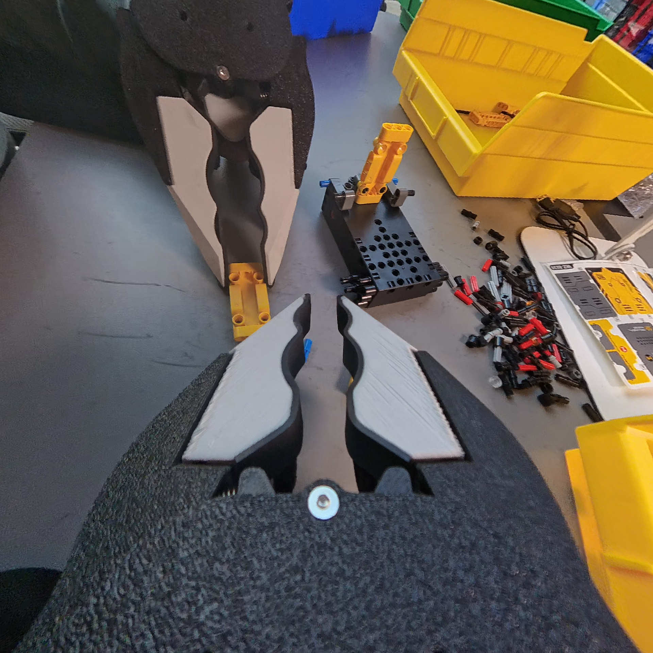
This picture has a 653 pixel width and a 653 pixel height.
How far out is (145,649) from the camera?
0.036 m

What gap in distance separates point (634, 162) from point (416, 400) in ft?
1.457

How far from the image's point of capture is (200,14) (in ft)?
0.427

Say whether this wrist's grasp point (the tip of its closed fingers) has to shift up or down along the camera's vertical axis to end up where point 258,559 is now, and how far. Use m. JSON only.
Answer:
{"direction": "down", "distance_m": 0.052}

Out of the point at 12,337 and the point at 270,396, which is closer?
the point at 270,396

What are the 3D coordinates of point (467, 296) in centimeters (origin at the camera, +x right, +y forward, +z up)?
(12.0, 23.3, 2.5)

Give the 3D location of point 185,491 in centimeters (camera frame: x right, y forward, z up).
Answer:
(-2.9, 5.7, -3.4)

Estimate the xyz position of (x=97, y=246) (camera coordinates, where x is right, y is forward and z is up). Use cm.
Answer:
(-15.1, 18.1, 5.3)

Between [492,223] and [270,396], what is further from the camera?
[492,223]

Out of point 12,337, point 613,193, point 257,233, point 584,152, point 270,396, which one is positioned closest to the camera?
point 270,396

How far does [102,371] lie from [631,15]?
18.907 feet

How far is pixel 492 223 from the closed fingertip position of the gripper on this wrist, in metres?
0.248

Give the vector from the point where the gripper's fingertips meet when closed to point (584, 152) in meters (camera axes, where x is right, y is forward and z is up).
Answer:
(0.259, 0.123, 0.161)

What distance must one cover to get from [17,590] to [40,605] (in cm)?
1.1

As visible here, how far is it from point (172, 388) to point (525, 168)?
37.2 cm

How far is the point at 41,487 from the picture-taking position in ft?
0.402

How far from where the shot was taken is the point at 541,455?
0.184 m

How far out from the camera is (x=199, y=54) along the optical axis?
0.135 m

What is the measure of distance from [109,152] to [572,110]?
378 millimetres

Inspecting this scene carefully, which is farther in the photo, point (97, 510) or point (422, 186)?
point (422, 186)

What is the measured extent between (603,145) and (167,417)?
1.399ft

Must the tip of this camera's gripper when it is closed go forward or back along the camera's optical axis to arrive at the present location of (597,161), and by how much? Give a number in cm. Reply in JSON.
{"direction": "forward", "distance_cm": 14.1}

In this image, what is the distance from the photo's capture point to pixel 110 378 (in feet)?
0.487

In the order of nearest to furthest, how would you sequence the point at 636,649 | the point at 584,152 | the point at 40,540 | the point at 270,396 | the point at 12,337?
the point at 636,649 < the point at 270,396 < the point at 40,540 < the point at 12,337 < the point at 584,152

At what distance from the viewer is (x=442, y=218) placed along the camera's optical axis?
10.99 inches

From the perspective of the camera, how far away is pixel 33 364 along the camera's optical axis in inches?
5.63

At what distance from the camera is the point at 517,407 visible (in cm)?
19.7
